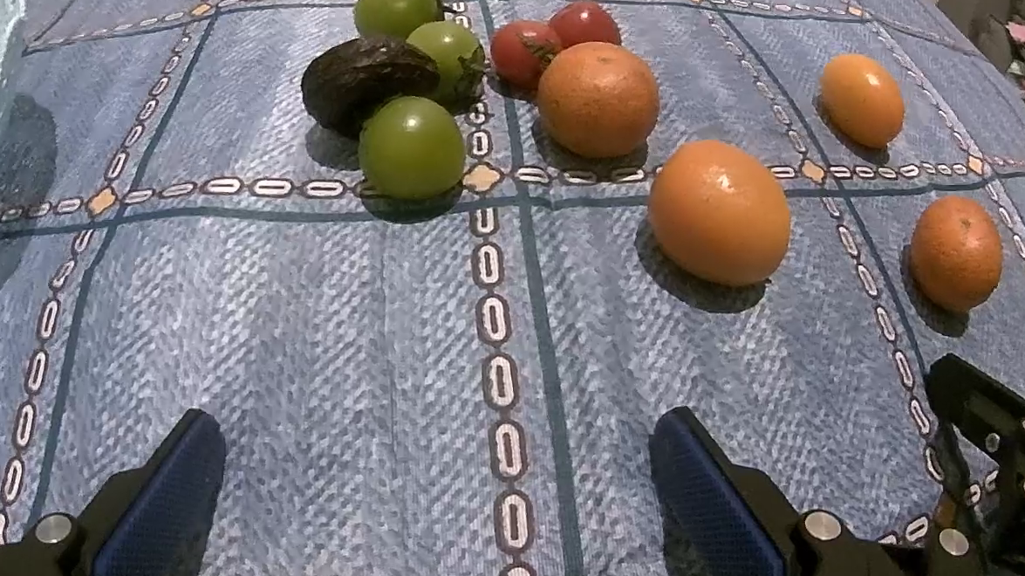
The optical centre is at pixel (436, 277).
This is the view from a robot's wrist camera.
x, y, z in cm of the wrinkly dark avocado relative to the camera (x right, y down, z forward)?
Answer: -2.3, -5.4, 14.5
